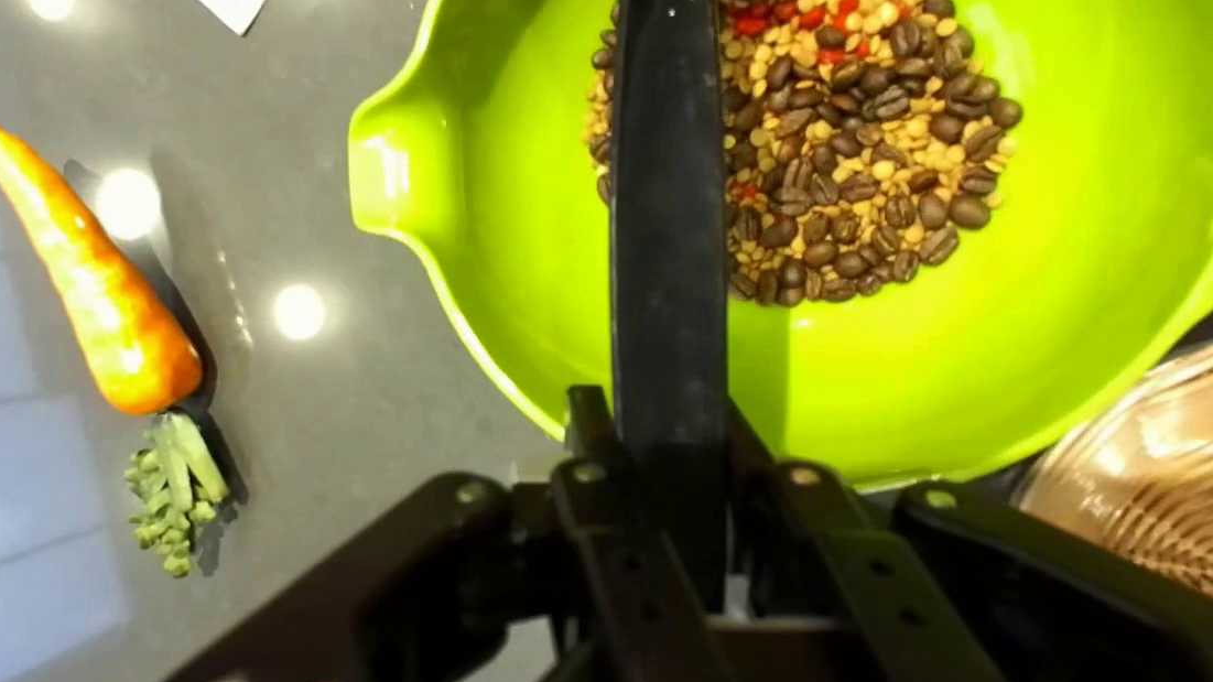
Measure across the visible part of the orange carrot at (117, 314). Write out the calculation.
True size ≈ 12.0 cm
Opposite edges: (29, 147), (167, 408)
Size in pixels = √((167 − 29)² + (408 − 147)²) = 295 px
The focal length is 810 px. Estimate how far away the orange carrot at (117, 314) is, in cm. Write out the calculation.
Depth = focal length × true size ÷ size in pixels = 810 × 12.0 ÷ 295 = 32.9 cm
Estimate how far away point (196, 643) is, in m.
0.387
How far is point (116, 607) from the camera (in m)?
0.404
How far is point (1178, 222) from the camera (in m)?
0.174
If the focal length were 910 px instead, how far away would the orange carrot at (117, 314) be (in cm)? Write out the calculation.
Depth = focal length × true size ÷ size in pixels = 910 × 12.0 ÷ 295 = 37.0 cm
